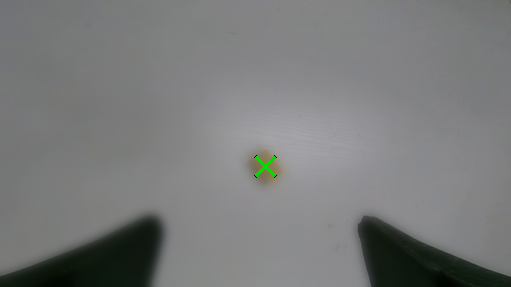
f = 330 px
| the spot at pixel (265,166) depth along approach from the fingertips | 6.6 inches |
